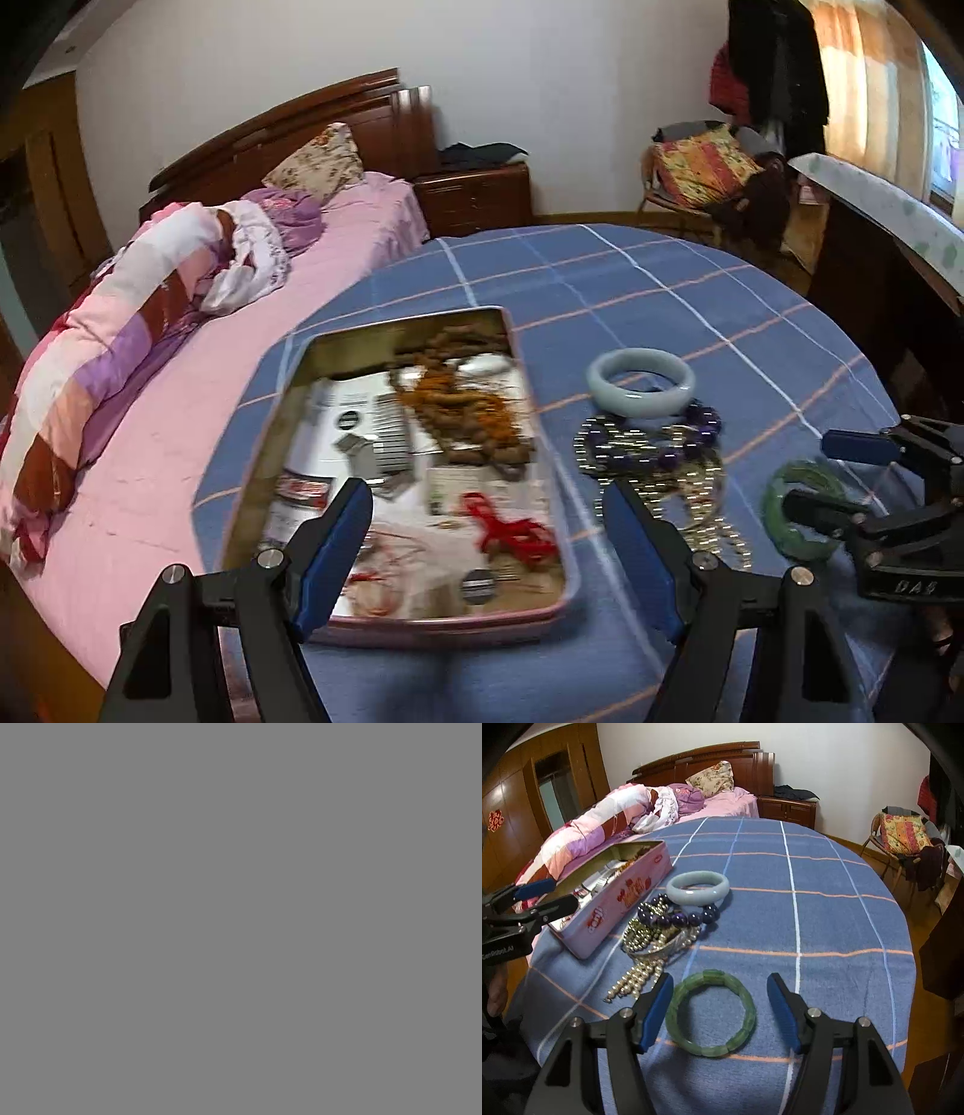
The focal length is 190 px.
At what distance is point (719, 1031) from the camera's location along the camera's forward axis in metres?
0.115

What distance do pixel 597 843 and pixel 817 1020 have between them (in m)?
1.117

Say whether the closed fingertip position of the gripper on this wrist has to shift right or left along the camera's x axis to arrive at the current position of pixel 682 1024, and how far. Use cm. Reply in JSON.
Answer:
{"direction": "left", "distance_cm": 2.7}

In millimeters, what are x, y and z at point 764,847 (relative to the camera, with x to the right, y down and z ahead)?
(79, -137, 280)

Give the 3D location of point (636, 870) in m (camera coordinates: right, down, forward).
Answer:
(-0.103, -0.074, 0.212)

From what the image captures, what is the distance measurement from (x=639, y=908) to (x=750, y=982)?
0.137m

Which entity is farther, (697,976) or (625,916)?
(625,916)

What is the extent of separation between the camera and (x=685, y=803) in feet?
3.306

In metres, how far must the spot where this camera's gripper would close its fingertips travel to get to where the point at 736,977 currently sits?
0.020

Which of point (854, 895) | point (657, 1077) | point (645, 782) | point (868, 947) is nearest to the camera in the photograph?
point (657, 1077)

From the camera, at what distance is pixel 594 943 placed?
179 mm

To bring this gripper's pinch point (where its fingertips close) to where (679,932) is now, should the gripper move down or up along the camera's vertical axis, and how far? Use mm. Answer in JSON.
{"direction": "up", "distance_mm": 33}

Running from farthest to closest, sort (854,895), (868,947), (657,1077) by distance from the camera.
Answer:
(854,895) → (868,947) → (657,1077)

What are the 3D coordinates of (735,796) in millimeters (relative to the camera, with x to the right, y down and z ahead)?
(158, -1115, 1265)

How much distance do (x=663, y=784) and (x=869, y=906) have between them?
2.360 meters

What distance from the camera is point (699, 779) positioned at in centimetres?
132.2

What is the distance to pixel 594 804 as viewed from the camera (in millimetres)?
1939

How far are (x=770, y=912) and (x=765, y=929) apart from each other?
0.081 feet

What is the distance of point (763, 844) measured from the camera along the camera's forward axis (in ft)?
0.944

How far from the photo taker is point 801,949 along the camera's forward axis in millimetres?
151

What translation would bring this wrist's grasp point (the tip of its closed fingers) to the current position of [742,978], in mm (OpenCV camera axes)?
(19, 2, 13)

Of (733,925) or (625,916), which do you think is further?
(625,916)

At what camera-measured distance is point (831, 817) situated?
1.365 metres

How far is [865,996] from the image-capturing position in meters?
0.103

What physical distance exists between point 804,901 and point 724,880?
3.65 inches

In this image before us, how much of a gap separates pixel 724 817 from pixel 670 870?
0.248 metres

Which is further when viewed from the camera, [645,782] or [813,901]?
[645,782]
